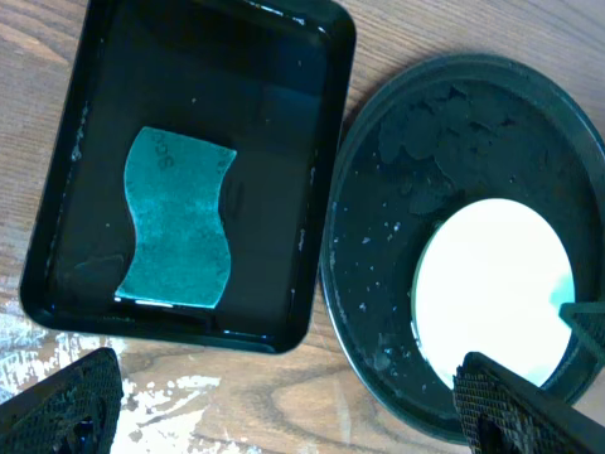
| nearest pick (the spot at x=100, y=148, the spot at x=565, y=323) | the spot at x=100, y=148 |
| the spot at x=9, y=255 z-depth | 10.5 inches |
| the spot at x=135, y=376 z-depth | 11.5 inches |
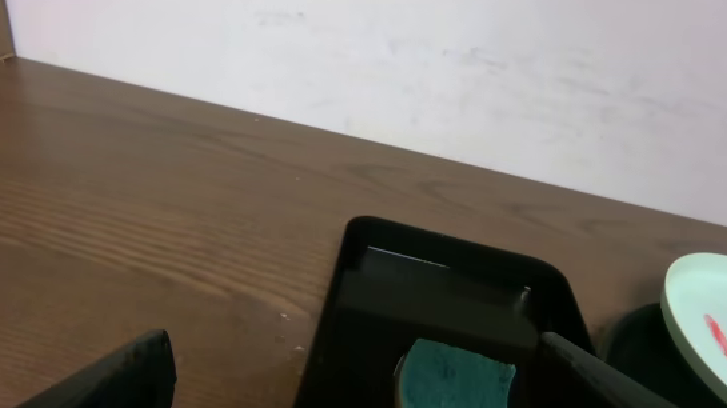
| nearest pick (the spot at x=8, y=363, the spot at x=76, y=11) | the spot at x=8, y=363 |
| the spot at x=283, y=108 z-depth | 23.0 inches |
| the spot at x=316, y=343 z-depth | 10.8 inches |
